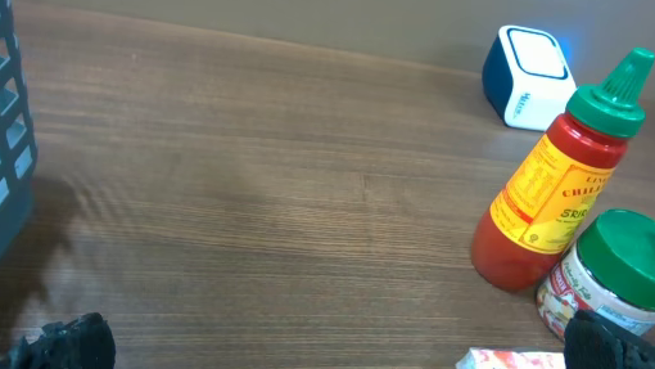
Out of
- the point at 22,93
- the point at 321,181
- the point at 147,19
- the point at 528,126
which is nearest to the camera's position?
the point at 22,93

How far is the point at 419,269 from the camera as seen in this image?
317 millimetres

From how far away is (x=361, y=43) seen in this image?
0.597 metres

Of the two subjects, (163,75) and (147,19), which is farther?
(147,19)

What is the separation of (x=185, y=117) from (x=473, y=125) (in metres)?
0.327

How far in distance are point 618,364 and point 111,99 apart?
0.452m

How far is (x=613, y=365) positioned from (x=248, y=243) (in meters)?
0.263

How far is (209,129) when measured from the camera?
40.9cm

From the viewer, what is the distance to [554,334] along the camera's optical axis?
289 millimetres

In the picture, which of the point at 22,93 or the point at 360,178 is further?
the point at 360,178

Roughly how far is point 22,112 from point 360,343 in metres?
0.251

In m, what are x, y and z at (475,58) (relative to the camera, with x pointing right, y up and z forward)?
(0.223, 0.189, 0.615)

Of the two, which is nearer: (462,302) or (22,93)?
(22,93)

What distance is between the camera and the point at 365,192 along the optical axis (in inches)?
14.73

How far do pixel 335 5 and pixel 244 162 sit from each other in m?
0.301

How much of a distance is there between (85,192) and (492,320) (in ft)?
1.039

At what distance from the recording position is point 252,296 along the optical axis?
278 millimetres

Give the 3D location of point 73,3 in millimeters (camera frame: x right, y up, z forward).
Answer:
(-328, 235, 554)

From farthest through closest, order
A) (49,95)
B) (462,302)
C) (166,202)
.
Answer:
1. (49,95)
2. (166,202)
3. (462,302)

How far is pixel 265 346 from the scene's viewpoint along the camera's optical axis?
0.253 meters

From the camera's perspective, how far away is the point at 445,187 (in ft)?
1.310

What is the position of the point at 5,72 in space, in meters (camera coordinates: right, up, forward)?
(-0.176, 0.061, 0.236)

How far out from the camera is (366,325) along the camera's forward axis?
0.274 meters
